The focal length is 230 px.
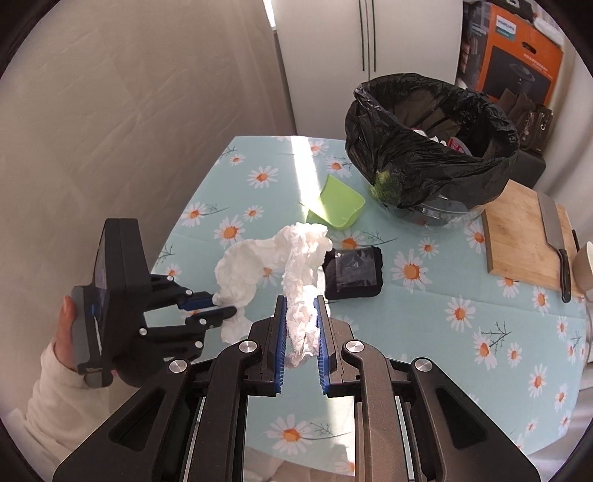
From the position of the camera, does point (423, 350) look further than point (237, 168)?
No

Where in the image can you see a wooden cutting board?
(526, 237)

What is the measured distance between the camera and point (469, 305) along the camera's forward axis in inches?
10.29

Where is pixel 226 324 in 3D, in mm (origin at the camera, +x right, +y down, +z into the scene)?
(-79, 89, 241)

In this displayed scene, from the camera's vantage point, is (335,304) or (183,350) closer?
(183,350)

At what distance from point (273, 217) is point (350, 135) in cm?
18.8

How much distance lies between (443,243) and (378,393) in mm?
342

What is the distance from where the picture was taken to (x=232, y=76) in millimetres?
708

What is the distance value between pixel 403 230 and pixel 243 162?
1.179ft

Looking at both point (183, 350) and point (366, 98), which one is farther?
point (366, 98)

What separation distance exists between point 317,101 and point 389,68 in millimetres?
519

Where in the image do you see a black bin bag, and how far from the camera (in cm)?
(430, 141), 17.8 cm

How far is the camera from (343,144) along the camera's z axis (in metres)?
0.460

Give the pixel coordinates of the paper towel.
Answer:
(297, 267)

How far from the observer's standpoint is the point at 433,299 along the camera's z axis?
0.279 metres

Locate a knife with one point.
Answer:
(556,237)

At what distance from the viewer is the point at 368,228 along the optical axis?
1.153 ft

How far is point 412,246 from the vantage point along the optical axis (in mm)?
323

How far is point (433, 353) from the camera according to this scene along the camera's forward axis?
244 mm

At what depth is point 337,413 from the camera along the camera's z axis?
23.1cm

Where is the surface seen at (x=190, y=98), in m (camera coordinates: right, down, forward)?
(-0.341, -0.483, 0.569)
